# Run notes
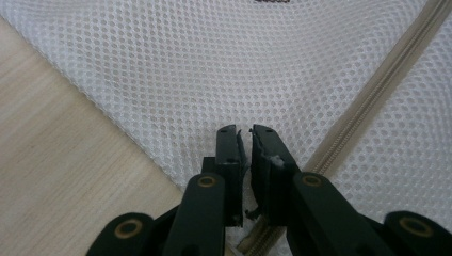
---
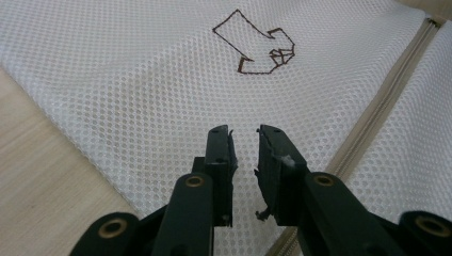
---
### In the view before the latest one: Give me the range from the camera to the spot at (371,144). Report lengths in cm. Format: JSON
{"answer_cm": 11.0}

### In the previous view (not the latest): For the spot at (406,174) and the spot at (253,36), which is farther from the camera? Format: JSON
{"answer": "spot at (253,36)"}

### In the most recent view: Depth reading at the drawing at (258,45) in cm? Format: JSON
{"answer_cm": 18.9}

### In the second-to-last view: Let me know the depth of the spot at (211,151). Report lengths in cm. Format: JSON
{"answer_cm": 10.1}

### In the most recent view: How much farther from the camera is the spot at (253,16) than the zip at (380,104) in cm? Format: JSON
{"answer_cm": 4.1}

